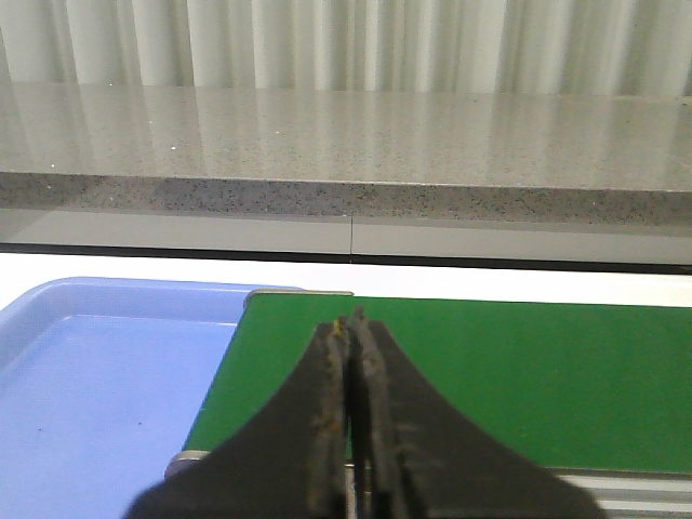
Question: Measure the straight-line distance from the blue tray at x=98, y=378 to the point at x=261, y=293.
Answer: About 5.3 in, straight-line.

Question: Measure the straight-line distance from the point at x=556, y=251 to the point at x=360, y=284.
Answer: About 8.5 in, straight-line.

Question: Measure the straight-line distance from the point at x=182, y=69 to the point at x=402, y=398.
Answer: About 41.4 in, straight-line.

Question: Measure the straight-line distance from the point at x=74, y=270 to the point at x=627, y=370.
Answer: About 19.7 in, straight-line.

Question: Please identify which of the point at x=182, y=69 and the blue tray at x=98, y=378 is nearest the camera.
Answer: The blue tray at x=98, y=378, it seems.

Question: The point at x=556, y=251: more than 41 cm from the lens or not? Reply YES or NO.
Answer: YES

